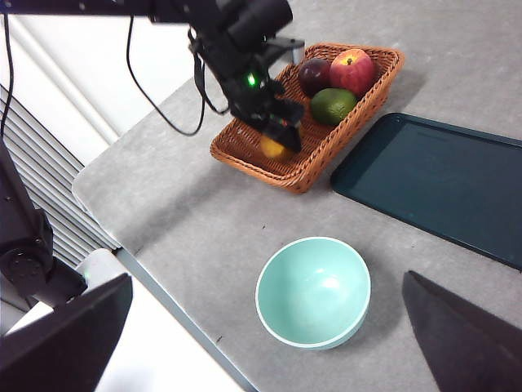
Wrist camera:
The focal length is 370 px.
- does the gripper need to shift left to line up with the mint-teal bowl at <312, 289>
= Nope
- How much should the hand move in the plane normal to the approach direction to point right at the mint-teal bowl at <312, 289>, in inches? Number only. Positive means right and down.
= [2.0, 7.2]
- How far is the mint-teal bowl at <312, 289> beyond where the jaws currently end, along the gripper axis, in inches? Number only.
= 9.9
